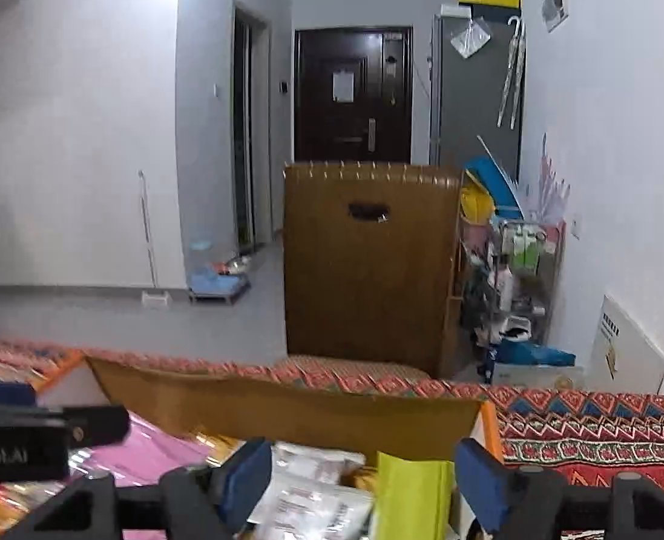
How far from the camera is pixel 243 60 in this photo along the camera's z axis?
11.016 ft

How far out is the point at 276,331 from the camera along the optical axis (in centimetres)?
226.4

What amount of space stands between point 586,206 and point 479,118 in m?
1.343

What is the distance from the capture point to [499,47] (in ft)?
7.688

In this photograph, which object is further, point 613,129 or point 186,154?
point 186,154

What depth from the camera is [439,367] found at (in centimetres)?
96.9

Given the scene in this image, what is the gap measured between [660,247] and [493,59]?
197.2cm

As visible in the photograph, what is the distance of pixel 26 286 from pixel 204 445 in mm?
3568

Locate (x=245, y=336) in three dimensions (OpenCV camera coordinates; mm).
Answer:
(-437, 327, 2222)

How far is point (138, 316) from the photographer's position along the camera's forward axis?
2.505 m

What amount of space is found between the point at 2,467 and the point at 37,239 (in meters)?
3.427

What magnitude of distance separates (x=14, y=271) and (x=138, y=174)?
1.511 m

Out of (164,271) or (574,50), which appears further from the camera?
(164,271)

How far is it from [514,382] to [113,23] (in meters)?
2.904

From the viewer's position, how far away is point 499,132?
8.183ft

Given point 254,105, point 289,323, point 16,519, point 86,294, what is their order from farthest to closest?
point 254,105
point 86,294
point 289,323
point 16,519

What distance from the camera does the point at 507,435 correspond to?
0.329m

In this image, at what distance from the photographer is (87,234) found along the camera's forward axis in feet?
8.925

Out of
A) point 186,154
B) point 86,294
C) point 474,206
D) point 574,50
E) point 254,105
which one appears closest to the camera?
point 574,50

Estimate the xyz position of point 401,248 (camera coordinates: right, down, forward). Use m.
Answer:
(0.147, -0.046, 0.952)

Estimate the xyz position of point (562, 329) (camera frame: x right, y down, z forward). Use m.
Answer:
(0.861, 0.201, 1.525)

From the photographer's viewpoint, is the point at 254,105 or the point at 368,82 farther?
the point at 368,82

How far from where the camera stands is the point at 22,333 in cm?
229.8
